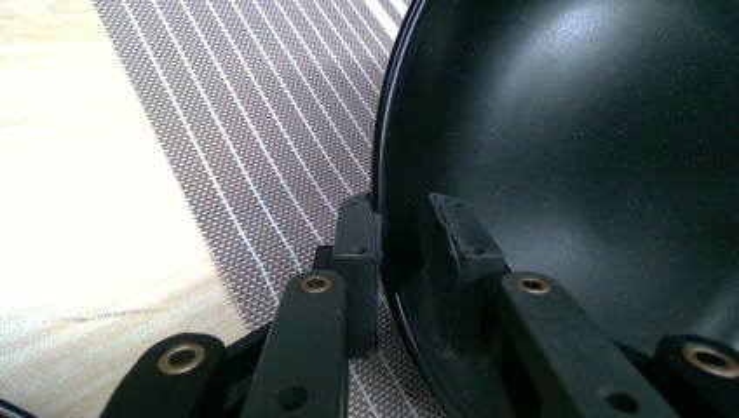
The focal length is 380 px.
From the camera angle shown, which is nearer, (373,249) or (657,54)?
(373,249)

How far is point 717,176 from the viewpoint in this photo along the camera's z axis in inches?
6.53

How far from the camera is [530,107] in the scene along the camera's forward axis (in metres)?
0.15

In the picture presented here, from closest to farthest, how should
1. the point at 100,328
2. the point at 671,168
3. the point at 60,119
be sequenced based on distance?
1. the point at 100,328
2. the point at 60,119
3. the point at 671,168

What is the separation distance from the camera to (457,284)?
7.8cm

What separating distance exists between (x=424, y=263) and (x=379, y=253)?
2.5cm

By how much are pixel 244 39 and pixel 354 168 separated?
0.09 meters

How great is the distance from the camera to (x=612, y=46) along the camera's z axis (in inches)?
5.82

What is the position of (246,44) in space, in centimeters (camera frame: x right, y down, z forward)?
(-6.2, -8.3, 19.0)

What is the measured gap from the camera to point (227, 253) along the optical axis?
13.8cm

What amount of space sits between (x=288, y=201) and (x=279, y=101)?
54mm

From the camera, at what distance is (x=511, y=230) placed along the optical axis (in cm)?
14.6

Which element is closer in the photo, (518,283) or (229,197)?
(518,283)

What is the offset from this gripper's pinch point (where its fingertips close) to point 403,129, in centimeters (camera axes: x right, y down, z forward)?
(0.1, -3.2, 0.3)

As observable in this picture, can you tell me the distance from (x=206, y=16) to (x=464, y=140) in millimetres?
146

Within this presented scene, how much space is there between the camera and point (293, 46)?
0.664ft

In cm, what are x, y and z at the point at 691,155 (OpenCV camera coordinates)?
(14.1, -2.3, 16.5)

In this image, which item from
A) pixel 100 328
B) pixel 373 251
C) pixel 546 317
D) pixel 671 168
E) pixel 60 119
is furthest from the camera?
pixel 671 168

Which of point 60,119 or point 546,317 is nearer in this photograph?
point 546,317

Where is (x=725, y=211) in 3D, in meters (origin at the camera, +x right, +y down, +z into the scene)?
(0.157, 0.001, 0.166)

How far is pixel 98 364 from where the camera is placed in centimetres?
11.0

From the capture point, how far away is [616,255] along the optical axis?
0.521ft

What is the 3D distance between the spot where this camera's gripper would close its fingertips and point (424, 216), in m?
0.01

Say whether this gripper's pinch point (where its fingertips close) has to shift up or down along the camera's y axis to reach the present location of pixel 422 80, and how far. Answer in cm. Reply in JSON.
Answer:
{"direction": "up", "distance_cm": 4.8}

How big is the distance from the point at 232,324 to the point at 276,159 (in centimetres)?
7.1

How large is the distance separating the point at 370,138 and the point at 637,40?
0.12m

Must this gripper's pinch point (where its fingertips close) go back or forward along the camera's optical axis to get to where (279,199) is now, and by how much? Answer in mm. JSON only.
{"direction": "forward", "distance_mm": 43}
